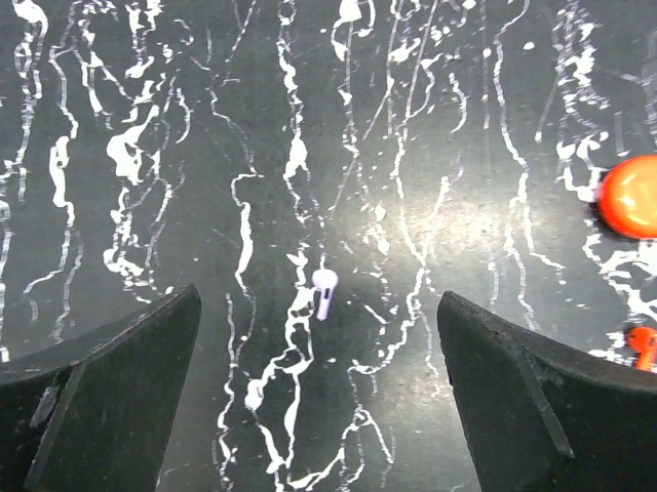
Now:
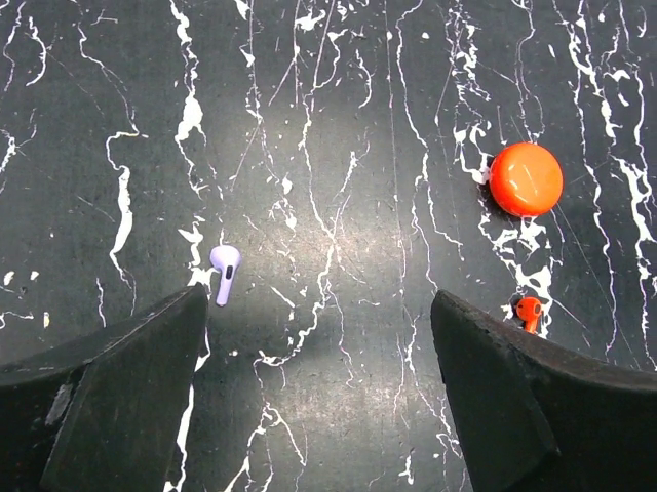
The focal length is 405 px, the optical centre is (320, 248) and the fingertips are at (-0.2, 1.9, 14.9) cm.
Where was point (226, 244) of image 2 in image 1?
[326, 267]
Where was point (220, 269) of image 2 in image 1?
[320, 289]
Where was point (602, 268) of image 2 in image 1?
out of view
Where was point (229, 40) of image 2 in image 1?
[328, 82]
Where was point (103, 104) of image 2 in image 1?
[229, 152]
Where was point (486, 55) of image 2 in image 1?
[606, 56]
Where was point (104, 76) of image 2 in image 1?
[229, 128]
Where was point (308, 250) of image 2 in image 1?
[399, 272]
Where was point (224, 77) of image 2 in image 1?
[324, 117]
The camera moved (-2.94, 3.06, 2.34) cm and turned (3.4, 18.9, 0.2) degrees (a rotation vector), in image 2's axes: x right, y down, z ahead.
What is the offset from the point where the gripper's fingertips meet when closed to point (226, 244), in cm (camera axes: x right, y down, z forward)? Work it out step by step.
Match in image 1: (326, 267)
Lens distortion: small
Corrected for the turn = (326, 267) rotated by (-3.4, -18.9, -0.2) degrees = (188, 293)
Parallax in y = 293 - 244 = 49 px
Pixels from centre = 293 - 248 = 45 px
Depth = (focal length × move down - pixels from centre × move ahead) / parallax = (405 × 3.06 - 45 × 2.34) / 49 = (1239.3 - 105.3) / 49 = 1134 / 49 = 23.1 cm
Right of the camera = (x - centre x) × depth / focal length = (226 - 320) × 23.1 / 405 = -5.4 cm
Down from the camera = (y - centre y) × depth / focal length = (244 - 248) × 23.1 / 405 = -0.2 cm
Offset = (right, down, depth) - fingertips = (-5.4, -0.2, 23.1) - (-0.2, 1.9, 14.9) = (-5.2, -2.1, 8.2) cm
Between the fingers? no
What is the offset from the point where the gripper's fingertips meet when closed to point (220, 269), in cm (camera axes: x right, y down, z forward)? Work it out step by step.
Match in image 1: (320, 289)
Lens distortion: small
Corrected for the turn = (320, 289) rotated by (-3.4, -18.9, -0.2) degrees = (181, 317)
Parallax in y = 317 - 269 = 48 px
Pixels from centre = 317 - 248 = 69 px
Depth = (focal length × move down - pixels from centre × move ahead) / parallax = (405 × 3.06 - 69 × 2.34) / 48 = (1239.3 - 161.46) / 48 = 1077.84 / 48 = 22.5 cm
Right of the camera = (x - centre x) × depth / focal length = (220 - 320) × 22.5 / 405 = -5.6 cm
Down from the camera = (y - centre y) × depth / focal length = (269 - 248) × 22.5 / 405 = 1.2 cm
Offset = (right, down, depth) - fingertips = (-5.6, 1.2, 22.5) - (-0.2, 1.9, 14.9) = (-5.4, -0.7, 7.6) cm
Between the fingers? no
